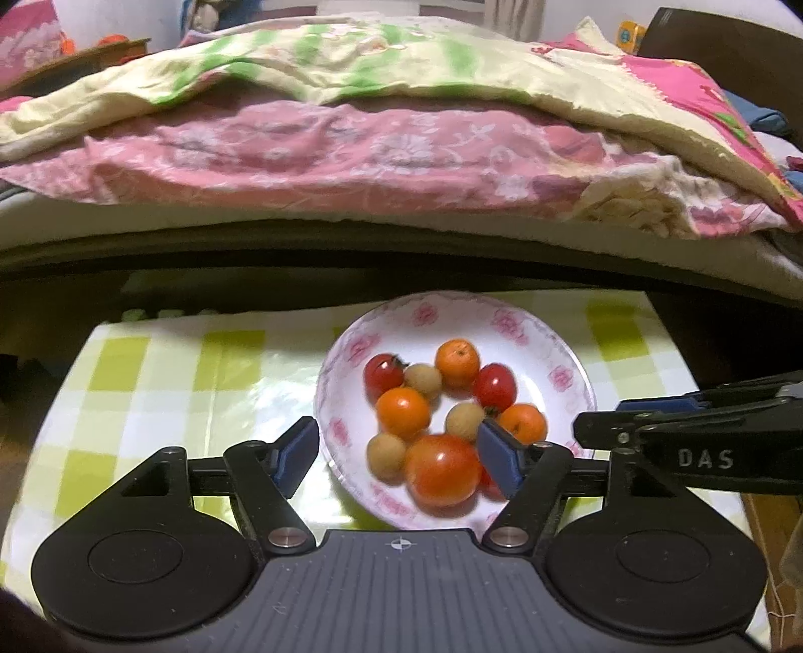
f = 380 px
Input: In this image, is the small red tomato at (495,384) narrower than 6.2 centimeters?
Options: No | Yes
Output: Yes
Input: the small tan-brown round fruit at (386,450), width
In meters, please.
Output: 0.022 meters.
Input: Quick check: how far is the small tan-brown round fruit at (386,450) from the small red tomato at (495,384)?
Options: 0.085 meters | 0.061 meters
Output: 0.085 meters
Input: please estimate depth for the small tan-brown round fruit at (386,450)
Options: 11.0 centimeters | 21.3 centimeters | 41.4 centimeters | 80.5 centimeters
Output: 21.3 centimeters
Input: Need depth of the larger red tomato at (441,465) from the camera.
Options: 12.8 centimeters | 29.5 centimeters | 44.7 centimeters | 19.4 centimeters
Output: 19.4 centimeters
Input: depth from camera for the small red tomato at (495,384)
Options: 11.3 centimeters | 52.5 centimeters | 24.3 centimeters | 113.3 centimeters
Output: 24.3 centimeters
